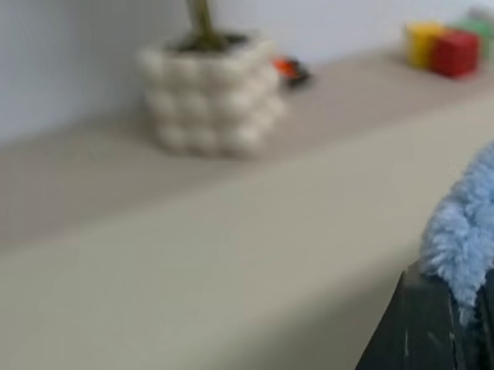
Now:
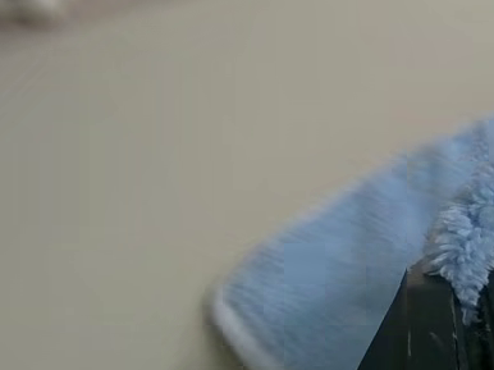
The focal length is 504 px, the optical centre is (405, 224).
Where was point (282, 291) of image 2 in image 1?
out of view
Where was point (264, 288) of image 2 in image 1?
out of view
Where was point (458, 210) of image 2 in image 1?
moved
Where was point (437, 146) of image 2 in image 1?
out of view
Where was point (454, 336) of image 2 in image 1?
on the gripper
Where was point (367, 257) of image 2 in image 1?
out of view
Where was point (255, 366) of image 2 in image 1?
out of view
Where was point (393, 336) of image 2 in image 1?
on the gripper
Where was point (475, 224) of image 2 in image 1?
moved
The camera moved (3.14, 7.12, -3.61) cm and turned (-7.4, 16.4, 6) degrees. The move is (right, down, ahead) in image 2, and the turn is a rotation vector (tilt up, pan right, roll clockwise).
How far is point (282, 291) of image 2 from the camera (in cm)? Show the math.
Match in image 1: out of view, so can't triangulate
Depth by eye ≈ 18.0 cm
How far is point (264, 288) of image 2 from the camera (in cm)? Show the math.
Match in image 1: out of view, so can't triangulate
Depth by eye ≈ 18.1 cm
